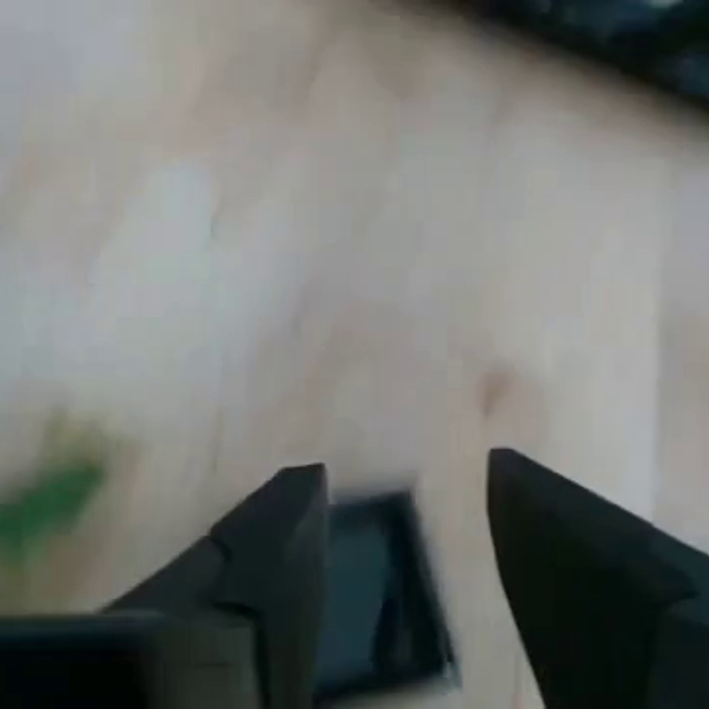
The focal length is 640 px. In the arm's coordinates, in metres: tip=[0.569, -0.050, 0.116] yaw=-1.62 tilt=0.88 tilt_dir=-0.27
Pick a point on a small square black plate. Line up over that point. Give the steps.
Small square black plate: at (377, 589)
Going straight down, the gripper lands at: (287, 583)
Gap right in the picture ≈ 0.029 m
Gap up in the picture ≈ -0.001 m
Picture right, in the arm's axes = (cos(yaw), sin(yaw)) = (cos(-1.62), sin(-1.62)) = (-0.049, -0.999)
Picture up, in the arm's axes = (-sin(yaw), cos(yaw)) = (0.999, -0.049)
Move = gap right × picture right + gap up × picture up = 0.029 × (-0.049, -0.999) + (-0.001) × (0.999, -0.049) = (-0.002, -0.029) m
Target = tip + move = (0.569, -0.050) + (-0.002, -0.029) = (0.567, -0.079) m
Distance to move = √((-0.002)² + (-0.029)²) = 0.029 m
Lined up to begin with (within 0.02 m)? 0.029 ≥ 0.02, so no
